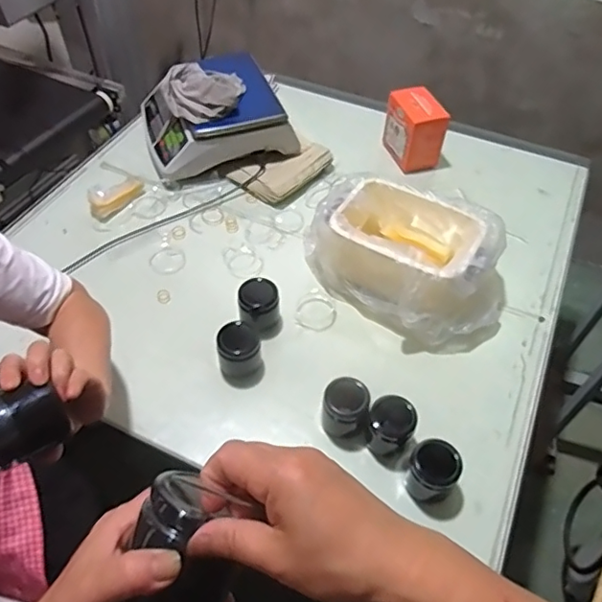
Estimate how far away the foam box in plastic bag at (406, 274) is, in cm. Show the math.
Opposite edges: (304, 245), (506, 245)
Real size ≈ 34.5 cm
Apparent size = 506 - 304 = 202 px
Focal length ≈ 550 px
Depth = focal length * real size / apparent size = 550 * 34.5 / 202 = 93.9 cm
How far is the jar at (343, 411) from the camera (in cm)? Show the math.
Opposite edges: (345, 376), (345, 438)
Real size ≈ 8.9 cm
Apparent size = 438 - 376 = 62 px
Depth = focal length * real size / apparent size = 550 * 8.9 / 62 = 79.0 cm
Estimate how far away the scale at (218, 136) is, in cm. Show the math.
Opposite edges: (145, 138), (283, 107)
Real size ≈ 30.6 cm
Apparent size = sqrt((283 - 145)^2 + (138 - 107)^2) = 141 px
Depth = focal length * real size / apparent size = 550 * 30.6 / 141 = 119.4 cm
